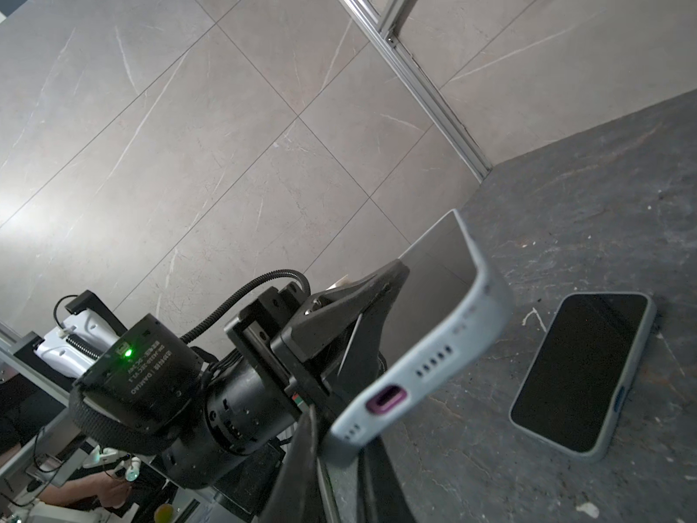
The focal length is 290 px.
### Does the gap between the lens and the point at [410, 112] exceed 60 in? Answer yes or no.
no

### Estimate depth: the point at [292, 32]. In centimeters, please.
~68.7 cm

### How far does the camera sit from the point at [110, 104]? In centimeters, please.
~59.5 cm

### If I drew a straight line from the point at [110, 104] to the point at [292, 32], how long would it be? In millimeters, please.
~425 mm

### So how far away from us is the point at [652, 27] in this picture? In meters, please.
~0.422 m

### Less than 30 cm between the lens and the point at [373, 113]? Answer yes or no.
no

